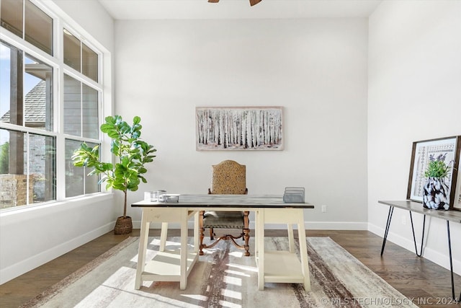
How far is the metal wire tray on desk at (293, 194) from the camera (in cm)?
248.6
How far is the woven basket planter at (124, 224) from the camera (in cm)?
435.2
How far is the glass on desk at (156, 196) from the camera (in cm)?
262.5
